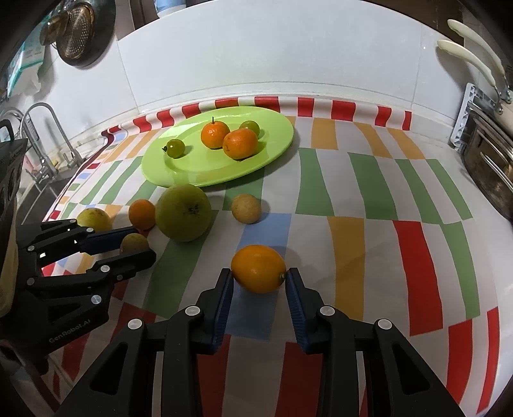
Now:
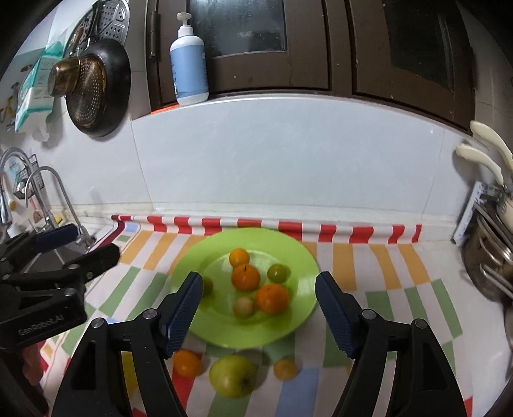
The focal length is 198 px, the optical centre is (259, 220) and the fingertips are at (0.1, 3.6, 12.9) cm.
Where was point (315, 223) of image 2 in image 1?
[292, 96]
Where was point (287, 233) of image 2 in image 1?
[264, 107]
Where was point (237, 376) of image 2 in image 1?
[182, 202]
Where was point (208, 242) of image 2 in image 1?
[186, 121]
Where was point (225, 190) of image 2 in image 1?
[203, 76]
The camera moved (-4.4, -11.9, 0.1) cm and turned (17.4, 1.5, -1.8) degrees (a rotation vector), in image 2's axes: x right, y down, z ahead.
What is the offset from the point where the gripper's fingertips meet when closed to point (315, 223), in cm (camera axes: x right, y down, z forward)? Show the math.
In image 1: (292, 96)
Lens distortion: too large to triangulate
Depth ≈ 33.4 cm
Right of the camera ≈ 9.8 cm
Down from the camera ≈ 0.6 cm
Offset = (right, down, depth) − fingertips = (9.8, 0.6, 33.4) − (0.1, 3.6, 12.9) = (9.7, -3.0, 20.5) cm
Would closing now pinch that exact spot? no
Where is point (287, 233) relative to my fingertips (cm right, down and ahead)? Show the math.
In image 1: (264, 107)
Lens distortion: too large to triangulate
Depth ≈ 34.9 cm
Right of the camera = (x − centre x) × depth ÷ focal length = (287 − 259) × 34.9 ÷ 198 = 4.9 cm
Down from the camera = (y − centre y) × depth ÷ focal length = (233 − 220) × 34.9 ÷ 198 = 2.3 cm
Offset = (right, down, depth) − fingertips = (4.9, 2.3, 34.9) − (0.1, 3.6, 12.9) = (4.8, -1.3, 22.0) cm
Would closing now pinch that exact spot? no
